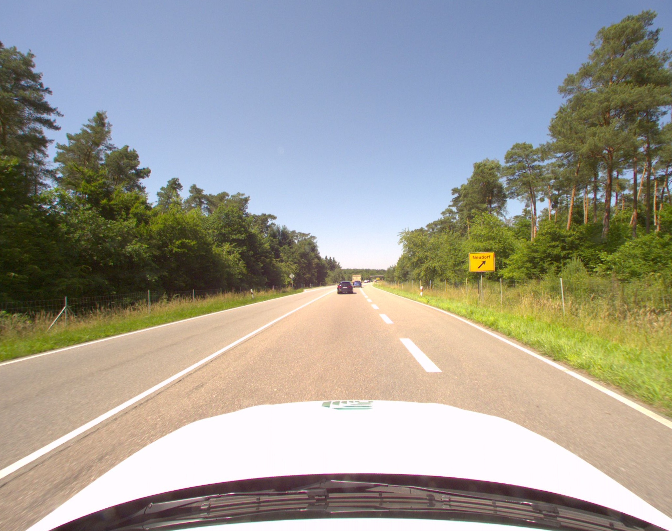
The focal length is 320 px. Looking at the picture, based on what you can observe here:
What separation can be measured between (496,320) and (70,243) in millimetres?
23032

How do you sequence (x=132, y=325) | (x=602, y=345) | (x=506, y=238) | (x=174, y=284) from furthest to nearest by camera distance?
1. (x=506, y=238)
2. (x=174, y=284)
3. (x=132, y=325)
4. (x=602, y=345)

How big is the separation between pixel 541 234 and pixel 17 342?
115 feet

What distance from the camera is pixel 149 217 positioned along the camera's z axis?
2910 cm

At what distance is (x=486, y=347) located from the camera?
6782 millimetres

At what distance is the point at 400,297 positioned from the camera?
26.6m

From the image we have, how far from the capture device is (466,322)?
35.4ft

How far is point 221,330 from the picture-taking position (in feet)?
32.9

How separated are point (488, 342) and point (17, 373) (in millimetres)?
9263

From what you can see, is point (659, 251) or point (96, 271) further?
point (96, 271)

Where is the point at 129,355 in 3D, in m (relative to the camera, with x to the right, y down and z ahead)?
(-4.39, 1.91, 6.84)

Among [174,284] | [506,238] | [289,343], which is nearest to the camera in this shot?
[289,343]

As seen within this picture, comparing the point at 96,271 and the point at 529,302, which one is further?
the point at 96,271

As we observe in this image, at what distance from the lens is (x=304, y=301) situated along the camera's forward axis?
23.7m

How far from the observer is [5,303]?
51.0ft

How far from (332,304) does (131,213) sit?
19.4 m

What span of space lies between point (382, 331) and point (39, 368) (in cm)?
757

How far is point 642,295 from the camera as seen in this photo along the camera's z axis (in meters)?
9.79

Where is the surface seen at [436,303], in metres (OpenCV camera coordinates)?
(5.72, 2.14, 17.68)

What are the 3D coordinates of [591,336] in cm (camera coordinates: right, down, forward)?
(576, 159, 696)

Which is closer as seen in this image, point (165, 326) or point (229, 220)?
point (165, 326)

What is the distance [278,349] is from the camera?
7.11 meters

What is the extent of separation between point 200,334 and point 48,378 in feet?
13.6
